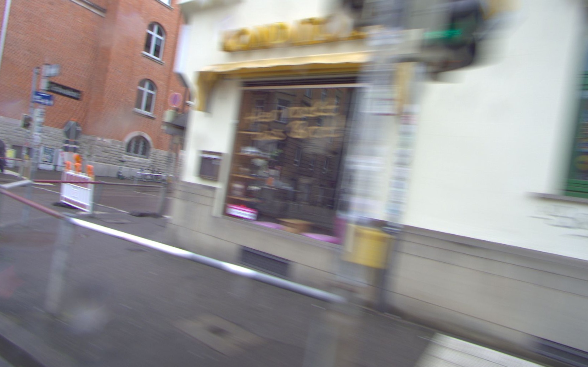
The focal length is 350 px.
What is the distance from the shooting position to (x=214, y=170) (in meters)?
5.99

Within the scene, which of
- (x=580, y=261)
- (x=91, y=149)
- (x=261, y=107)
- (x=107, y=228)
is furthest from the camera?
(x=91, y=149)

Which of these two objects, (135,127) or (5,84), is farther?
(135,127)

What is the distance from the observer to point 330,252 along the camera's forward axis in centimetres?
453

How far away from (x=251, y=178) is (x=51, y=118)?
23.7 meters

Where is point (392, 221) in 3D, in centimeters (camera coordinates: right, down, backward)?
(116, 43, -412)

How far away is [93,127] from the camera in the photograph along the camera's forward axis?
81.2 ft

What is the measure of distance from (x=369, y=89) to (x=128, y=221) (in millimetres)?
8433

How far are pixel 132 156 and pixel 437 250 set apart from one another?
26.7 meters

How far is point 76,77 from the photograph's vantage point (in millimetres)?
24366

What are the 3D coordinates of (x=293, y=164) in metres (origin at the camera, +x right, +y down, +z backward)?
(-0.01, -0.59, -11.12)

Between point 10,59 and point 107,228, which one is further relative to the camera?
point 10,59

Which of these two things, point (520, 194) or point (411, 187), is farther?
point (411, 187)

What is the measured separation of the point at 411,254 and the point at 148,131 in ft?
88.9

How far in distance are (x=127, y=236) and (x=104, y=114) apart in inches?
816

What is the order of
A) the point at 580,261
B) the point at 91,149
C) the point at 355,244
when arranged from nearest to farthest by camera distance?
the point at 580,261
the point at 355,244
the point at 91,149

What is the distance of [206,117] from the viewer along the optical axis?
629 cm

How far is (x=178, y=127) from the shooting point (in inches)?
391

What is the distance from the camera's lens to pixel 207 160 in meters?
6.17

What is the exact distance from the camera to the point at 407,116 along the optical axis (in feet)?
13.3

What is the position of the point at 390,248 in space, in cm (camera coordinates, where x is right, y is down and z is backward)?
(113, 73, -407)

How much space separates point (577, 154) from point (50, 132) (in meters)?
27.5

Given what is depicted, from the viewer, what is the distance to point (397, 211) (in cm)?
414
